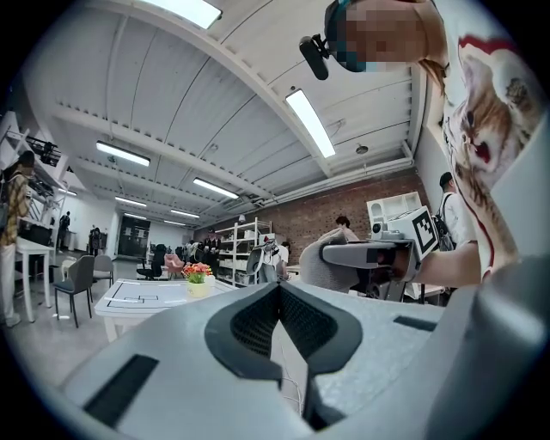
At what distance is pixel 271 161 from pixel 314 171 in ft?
3.691

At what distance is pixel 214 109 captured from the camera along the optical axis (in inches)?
57.85

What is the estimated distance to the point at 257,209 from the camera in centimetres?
465.3

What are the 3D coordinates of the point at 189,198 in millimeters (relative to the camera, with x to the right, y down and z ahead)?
(-3087, -693, 4076)

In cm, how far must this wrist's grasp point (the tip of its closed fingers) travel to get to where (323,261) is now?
9.5

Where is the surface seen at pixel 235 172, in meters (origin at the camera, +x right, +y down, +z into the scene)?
(-1.025, -1.142, 3.089)

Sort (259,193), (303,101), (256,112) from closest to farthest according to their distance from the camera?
(303,101) → (256,112) → (259,193)

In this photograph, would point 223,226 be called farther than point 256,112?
Yes

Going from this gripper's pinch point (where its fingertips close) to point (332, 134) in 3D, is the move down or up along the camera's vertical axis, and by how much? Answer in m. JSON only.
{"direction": "up", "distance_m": 1.521}

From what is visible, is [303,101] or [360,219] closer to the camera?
[303,101]

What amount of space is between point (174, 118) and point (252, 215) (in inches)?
146.90

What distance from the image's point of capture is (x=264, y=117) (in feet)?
5.566

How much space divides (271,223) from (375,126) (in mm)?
3537

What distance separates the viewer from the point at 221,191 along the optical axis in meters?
3.138

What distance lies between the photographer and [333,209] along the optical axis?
3011 millimetres

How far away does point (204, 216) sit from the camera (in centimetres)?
561.6

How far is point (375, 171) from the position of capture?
7.456ft

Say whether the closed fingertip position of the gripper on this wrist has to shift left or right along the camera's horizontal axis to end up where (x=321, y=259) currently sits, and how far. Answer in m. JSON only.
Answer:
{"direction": "right", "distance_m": 0.059}

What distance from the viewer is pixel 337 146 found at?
87.45 inches

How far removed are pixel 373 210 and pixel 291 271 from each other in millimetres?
2130

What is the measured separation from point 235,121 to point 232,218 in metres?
4.124

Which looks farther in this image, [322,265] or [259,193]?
[259,193]

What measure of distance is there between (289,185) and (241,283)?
10.608 ft

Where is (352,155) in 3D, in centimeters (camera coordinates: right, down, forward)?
(165.2, -134.2, 243.5)

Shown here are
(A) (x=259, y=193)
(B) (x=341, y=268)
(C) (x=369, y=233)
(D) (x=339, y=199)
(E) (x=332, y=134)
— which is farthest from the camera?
(A) (x=259, y=193)

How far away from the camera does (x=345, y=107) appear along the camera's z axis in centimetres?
143.0

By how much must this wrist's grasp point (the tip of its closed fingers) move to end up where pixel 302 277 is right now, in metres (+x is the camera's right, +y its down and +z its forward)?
(0.035, 0.044, 0.090)
